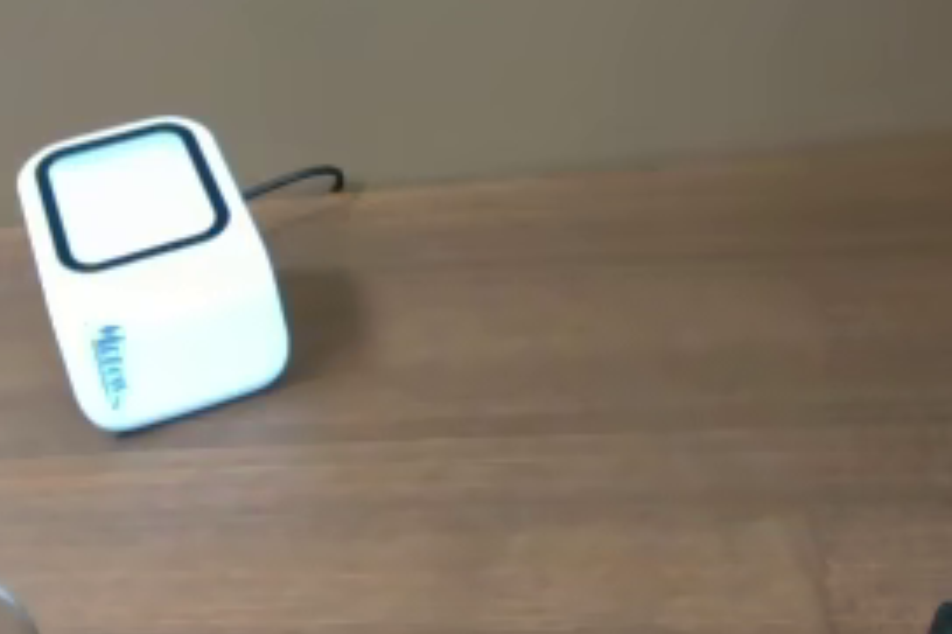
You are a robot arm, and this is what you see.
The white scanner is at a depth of 17.8 inches.
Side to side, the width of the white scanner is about 3.5 inches.
